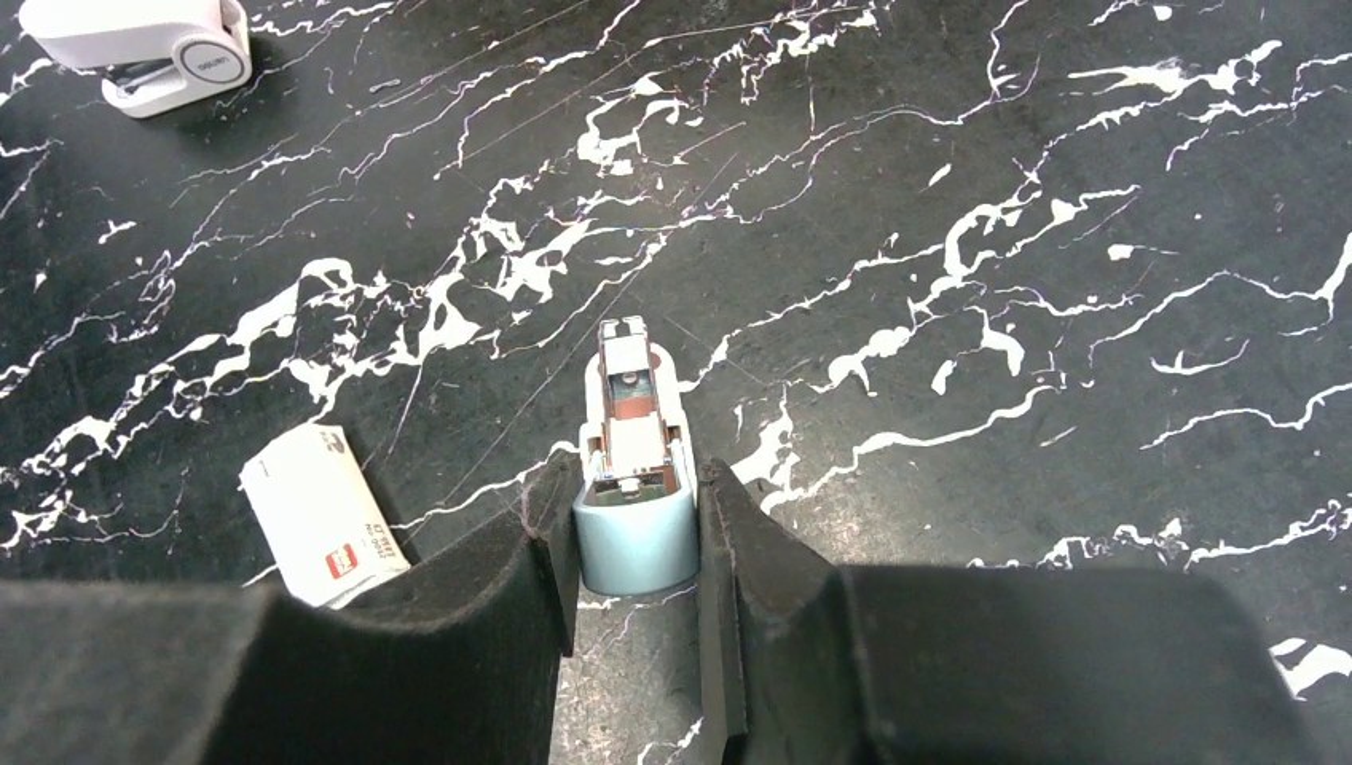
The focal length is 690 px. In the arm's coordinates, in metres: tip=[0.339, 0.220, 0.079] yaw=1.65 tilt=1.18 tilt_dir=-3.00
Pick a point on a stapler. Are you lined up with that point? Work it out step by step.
Stapler: at (166, 47)
Where the gripper would land if it went straight down: (640, 471)
Gap right in the image ≈ -0.190 m
Gap up in the image ≈ 0.174 m
Image right, in the arm's axes = (cos(yaw), sin(yaw)) = (cos(1.65), sin(1.65)) = (-0.079, 0.997)
Image up, in the arm's axes = (-sin(yaw), cos(yaw)) = (-0.997, -0.079)
Move = gap right × image right + gap up × image up = -0.190 × (-0.079, 0.997) + 0.174 × (-0.997, -0.079) = (-0.158, -0.203) m
Goal = tip + move = (0.339, 0.220) + (-0.158, -0.203) = (0.181, 0.017) m
Distance to move = √((-0.158)² + (-0.203)²) = 0.257 m
Lined up (within 0.02 m)? 0.257 ≥ 0.02, so no
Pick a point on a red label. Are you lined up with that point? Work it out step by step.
Red label: at (340, 558)
Where the gripper would land if it went straight down: (640, 471)
Gap right in the image ≈ -0.098 m
Gap up in the image ≈ -0.014 m
Image right, in the arm's axes = (cos(yaw), sin(yaw)) = (cos(1.65), sin(1.65)) = (-0.079, 0.997)
Image up, in the arm's axes = (-sin(yaw), cos(yaw)) = (-0.997, -0.079)
Move = gap right × image right + gap up × image up = -0.098 × (-0.079, 0.997) + (-0.014) × (-0.997, -0.079) = (0.022, -0.097) m
Goal = tip + move = (0.339, 0.220) + (0.022, -0.097) = (0.361, 0.123) m
Distance to move = √(0.022² + (-0.097)²) = 0.099 m
Lined up (within 0.02 m)? 0.099 ≥ 0.02, so no
